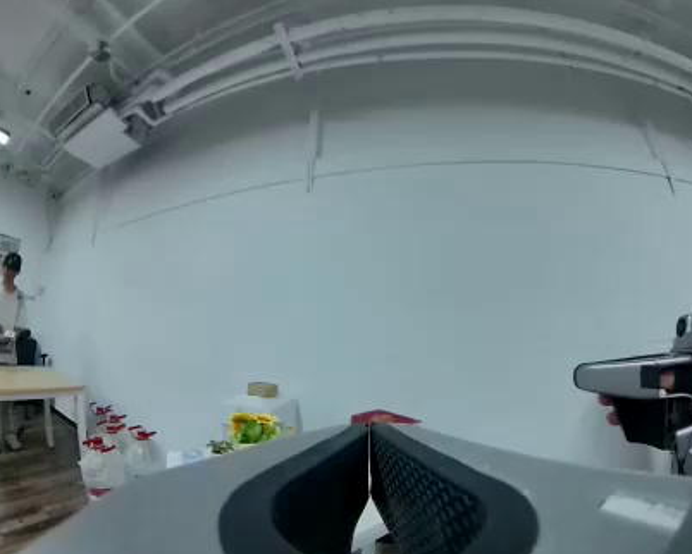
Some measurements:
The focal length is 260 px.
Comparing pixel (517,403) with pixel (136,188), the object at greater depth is pixel (136,188).
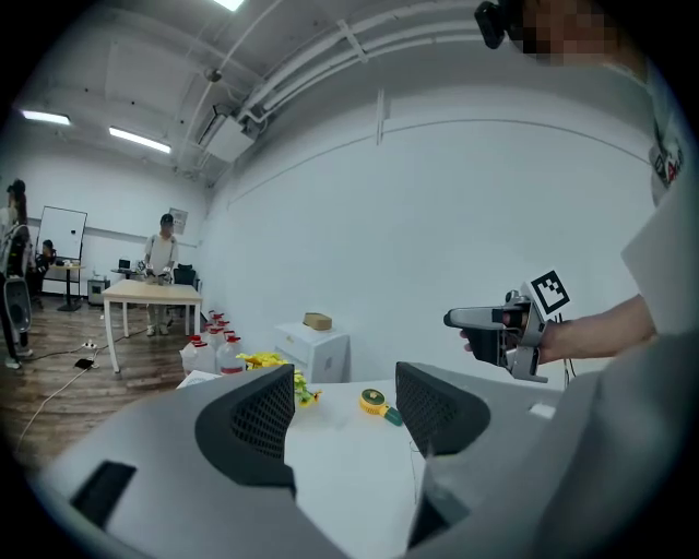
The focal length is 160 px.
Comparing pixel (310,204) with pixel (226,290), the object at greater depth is pixel (226,290).
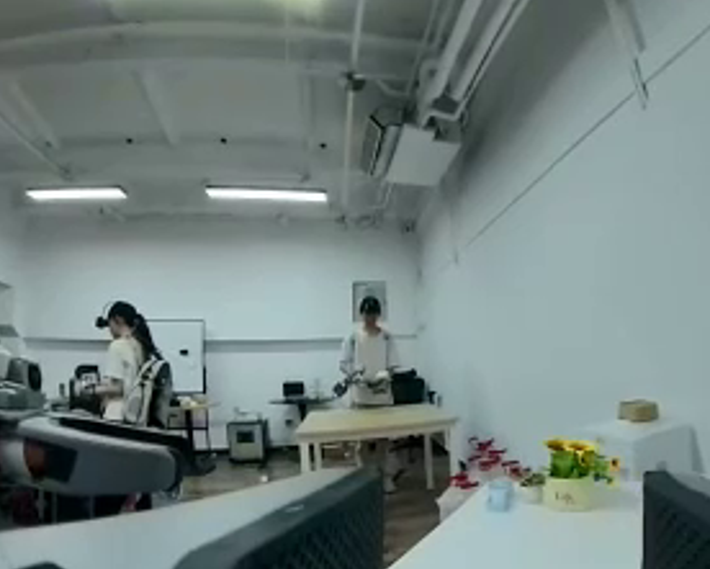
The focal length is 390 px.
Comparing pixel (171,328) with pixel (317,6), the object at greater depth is pixel (171,328).
